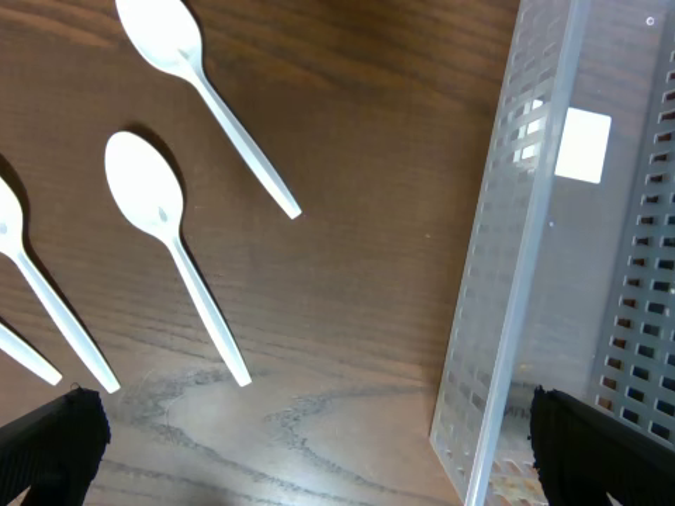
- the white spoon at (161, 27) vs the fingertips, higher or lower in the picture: higher
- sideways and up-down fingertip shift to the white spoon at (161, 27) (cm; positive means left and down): 8.8, -7.4
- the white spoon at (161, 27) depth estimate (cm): 26.3
